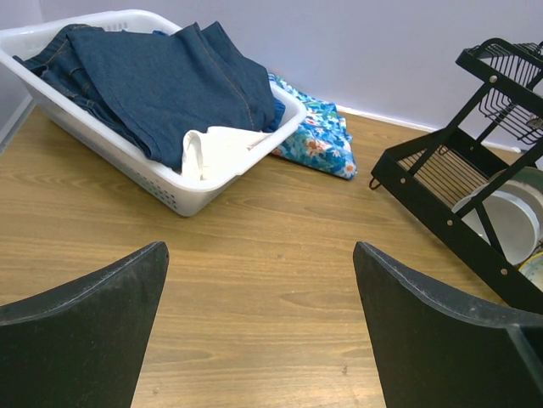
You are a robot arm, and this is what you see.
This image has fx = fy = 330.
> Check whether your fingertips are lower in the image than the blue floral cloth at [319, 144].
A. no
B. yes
B. yes
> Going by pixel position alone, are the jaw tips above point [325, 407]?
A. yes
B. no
A. yes
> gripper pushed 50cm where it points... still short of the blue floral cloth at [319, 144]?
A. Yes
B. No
B. No
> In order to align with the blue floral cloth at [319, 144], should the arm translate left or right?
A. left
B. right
B. right
